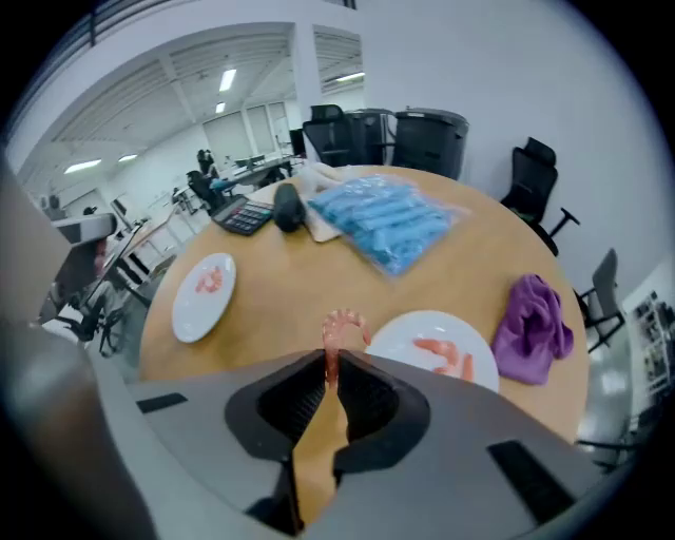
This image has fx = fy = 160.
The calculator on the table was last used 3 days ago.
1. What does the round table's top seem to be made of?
It seems to be made of wood or a wood-look laminate.
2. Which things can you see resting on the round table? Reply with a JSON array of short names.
["left white plate", "right white plate", "calculator", "black rounded object", "clear plastic bag of blue items", "purple cloth", "white crumpled material"]
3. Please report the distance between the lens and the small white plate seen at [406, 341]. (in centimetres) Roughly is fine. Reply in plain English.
Approximately 15cm.
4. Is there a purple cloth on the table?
Yes, there is.
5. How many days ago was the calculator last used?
The calculator was last used 3 days ago.
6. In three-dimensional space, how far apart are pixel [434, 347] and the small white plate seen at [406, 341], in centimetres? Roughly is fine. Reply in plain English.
~3cm
